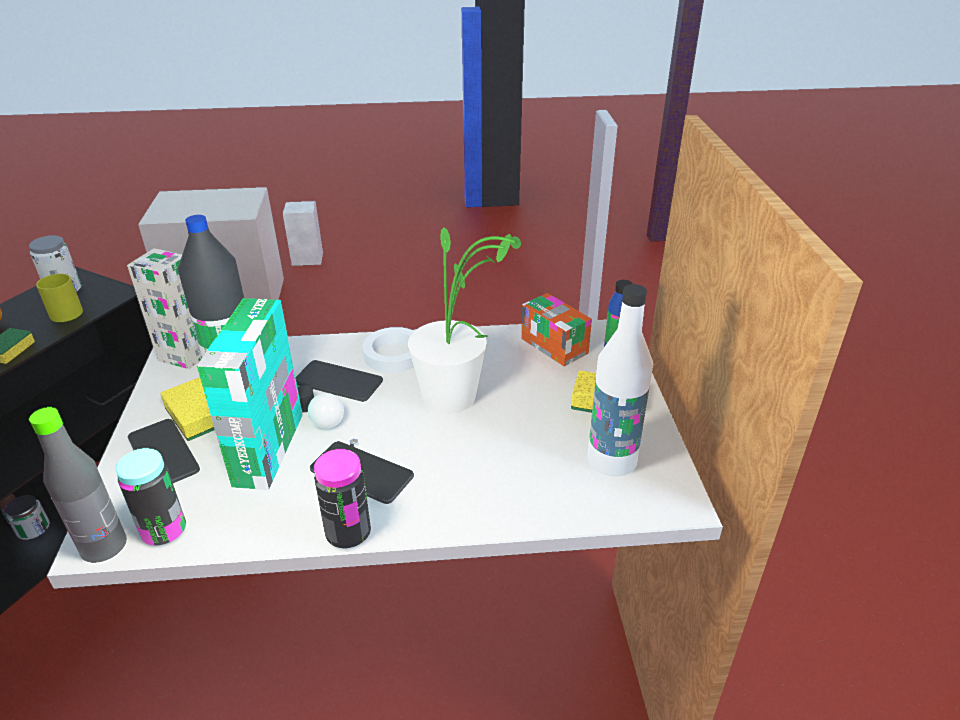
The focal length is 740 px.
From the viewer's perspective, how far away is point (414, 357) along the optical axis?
1.173 metres

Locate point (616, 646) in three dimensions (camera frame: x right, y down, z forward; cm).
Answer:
(33.6, 70.6, 183.1)

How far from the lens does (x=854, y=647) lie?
1.825 meters

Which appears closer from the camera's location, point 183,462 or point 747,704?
point 183,462

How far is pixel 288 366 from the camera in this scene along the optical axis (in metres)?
1.147

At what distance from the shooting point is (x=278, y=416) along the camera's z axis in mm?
1116

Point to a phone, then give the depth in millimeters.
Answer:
(339, 380), 1293 millimeters

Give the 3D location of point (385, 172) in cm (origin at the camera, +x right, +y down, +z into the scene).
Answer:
(-54.4, -108.0, 428.3)

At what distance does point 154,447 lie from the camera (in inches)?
45.58

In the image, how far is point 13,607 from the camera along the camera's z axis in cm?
193.2

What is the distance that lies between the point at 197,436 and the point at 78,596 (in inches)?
43.40

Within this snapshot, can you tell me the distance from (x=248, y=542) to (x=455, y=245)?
2.663 metres

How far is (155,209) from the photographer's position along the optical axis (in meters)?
2.870

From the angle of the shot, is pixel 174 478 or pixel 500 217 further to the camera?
pixel 500 217

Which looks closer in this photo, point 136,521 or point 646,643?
point 136,521

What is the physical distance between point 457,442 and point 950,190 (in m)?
3.997

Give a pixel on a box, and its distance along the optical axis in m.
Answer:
[556, 329], 1.310 m

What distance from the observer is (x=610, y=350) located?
1.010 meters

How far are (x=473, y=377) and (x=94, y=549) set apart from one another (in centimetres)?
58.5
